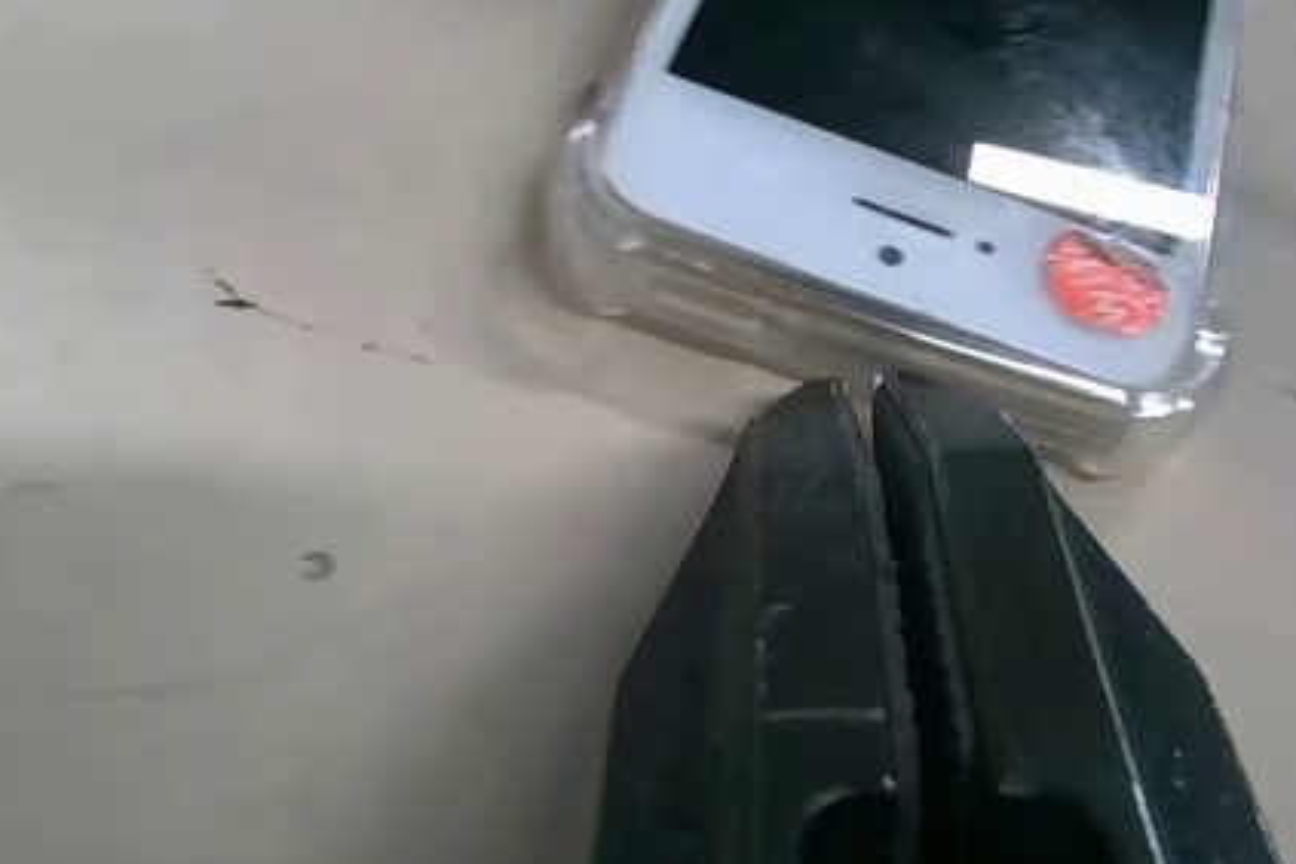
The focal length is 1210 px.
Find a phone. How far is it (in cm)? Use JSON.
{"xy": [920, 90], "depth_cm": 12.1}
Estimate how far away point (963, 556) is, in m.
0.071
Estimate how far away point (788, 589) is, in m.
0.070
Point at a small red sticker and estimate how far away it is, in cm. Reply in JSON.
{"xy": [1110, 289], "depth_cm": 11.1}
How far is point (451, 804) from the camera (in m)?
0.082
